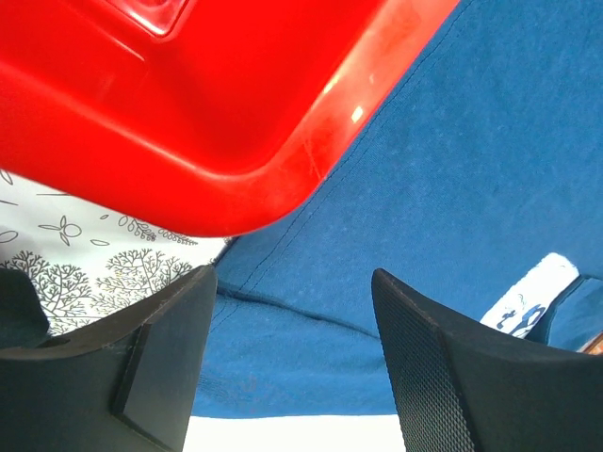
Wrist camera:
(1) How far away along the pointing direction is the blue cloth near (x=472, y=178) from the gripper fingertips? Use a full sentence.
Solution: The gripper's remaining advance to be level with the blue cloth near (x=472, y=178) is 3.1 inches.
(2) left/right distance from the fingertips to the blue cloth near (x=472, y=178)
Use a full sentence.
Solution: The horizontal offset in the image from the tool tip to the blue cloth near (x=472, y=178) is 4.1 inches right.
